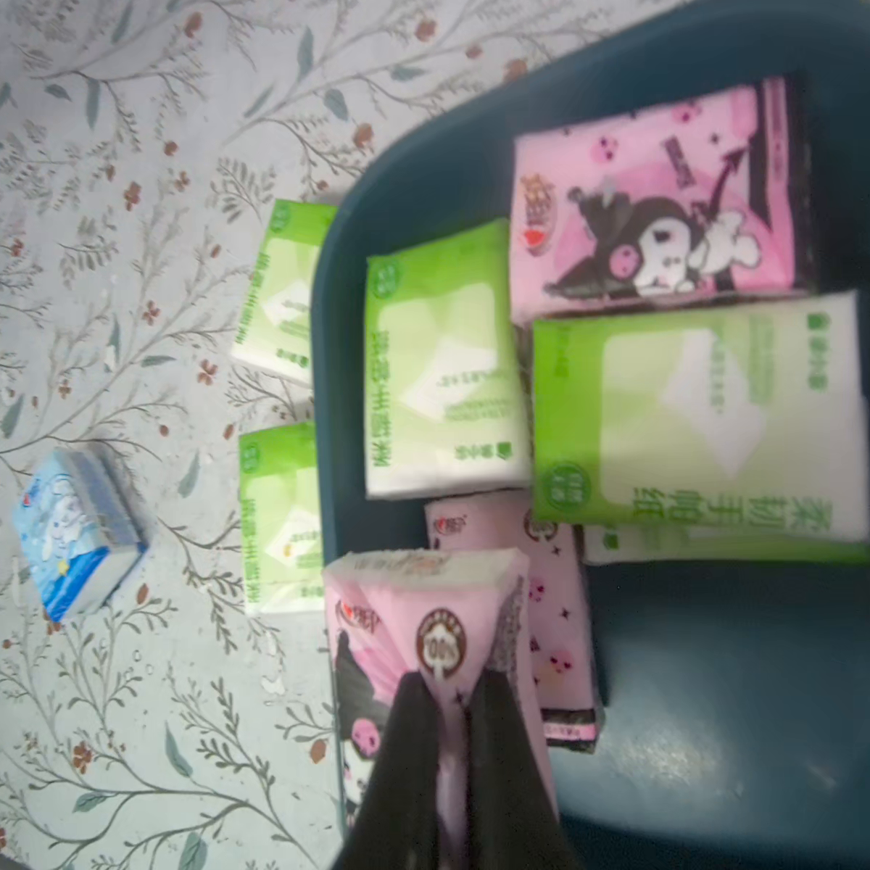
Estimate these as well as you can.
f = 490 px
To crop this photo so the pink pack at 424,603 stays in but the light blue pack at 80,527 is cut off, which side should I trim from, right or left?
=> left
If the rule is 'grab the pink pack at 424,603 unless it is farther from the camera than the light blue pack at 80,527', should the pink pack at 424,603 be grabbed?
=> yes
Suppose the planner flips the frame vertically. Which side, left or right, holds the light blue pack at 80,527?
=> left
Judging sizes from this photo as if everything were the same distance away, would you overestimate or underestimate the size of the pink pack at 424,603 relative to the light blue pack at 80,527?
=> overestimate
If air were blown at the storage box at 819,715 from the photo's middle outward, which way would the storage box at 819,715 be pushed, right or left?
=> right
